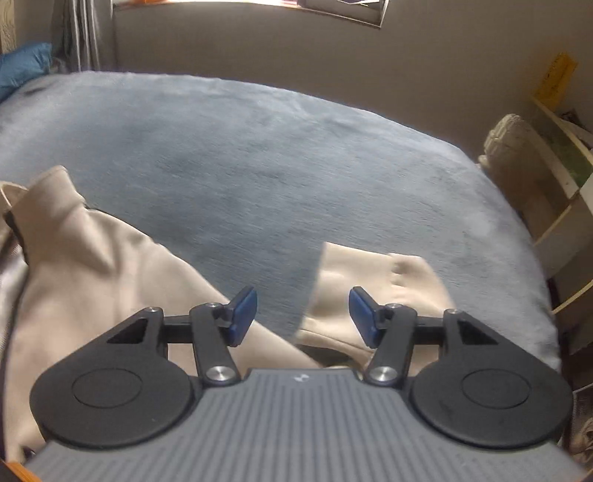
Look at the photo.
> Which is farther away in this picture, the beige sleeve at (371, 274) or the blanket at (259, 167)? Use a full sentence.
Looking at the beige sleeve at (371, 274) and the blanket at (259, 167), the one further back is the blanket.
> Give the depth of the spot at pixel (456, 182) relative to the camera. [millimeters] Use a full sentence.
The depth of the spot at pixel (456, 182) is 379mm.
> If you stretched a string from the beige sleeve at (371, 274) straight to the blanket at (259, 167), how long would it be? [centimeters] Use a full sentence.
Taking depth into account, the beige sleeve at (371, 274) and the blanket at (259, 167) are 18.1cm apart.
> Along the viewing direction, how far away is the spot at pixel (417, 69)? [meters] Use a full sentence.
Along the camera's viewing axis, the spot at pixel (417, 69) is 0.915m out.
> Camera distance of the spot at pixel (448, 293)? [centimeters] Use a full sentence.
From the lens, the spot at pixel (448, 293) is about 25.6cm away.
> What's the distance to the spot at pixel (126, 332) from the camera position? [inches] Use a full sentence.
The estimated depth of the spot at pixel (126, 332) from the camera is 2.7in.
